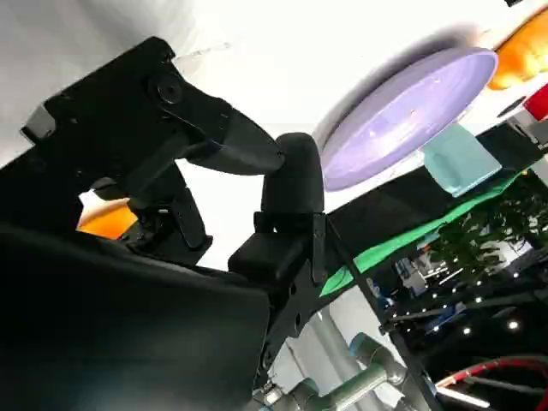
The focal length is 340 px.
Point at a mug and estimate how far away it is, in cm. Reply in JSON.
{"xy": [461, 163], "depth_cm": 47.3}
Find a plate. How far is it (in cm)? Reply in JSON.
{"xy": [411, 112], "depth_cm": 36.0}
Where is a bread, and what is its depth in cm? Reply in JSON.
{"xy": [107, 218], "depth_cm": 22.4}
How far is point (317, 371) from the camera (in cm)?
175.6
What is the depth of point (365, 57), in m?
0.226
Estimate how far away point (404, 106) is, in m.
0.337
